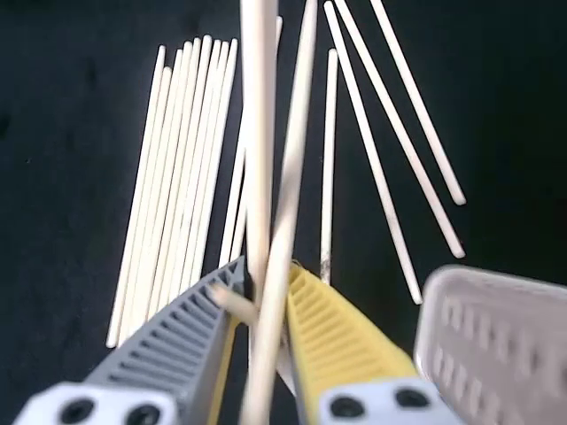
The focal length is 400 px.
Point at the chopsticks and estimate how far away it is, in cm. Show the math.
Pixel: (182, 177)
Edge pixels: (135, 186), (212, 199)
Apparent span = √((212 − 135)² + (199 − 186)²) = 78 px
Physical span ≈ 5.0 cm
Distance from the camera = focal length × physical span ÷ apparent span = 400 × 5.0 ÷ 78 = 25.6 cm
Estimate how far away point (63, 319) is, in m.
0.253
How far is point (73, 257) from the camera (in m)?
0.256
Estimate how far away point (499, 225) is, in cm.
23.8
